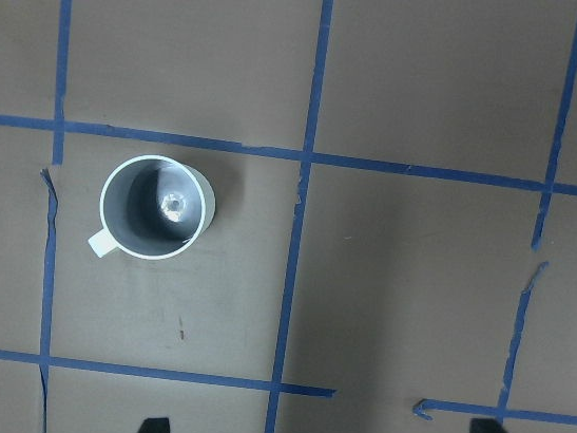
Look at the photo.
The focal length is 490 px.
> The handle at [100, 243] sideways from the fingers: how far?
Estimate: 7.3 inches left.
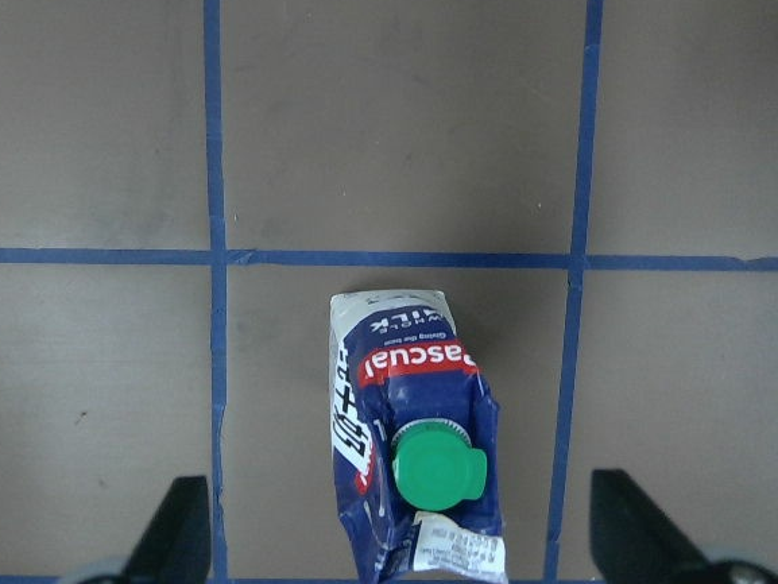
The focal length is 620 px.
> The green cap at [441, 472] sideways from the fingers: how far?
Estimate: 0.9 inches right.
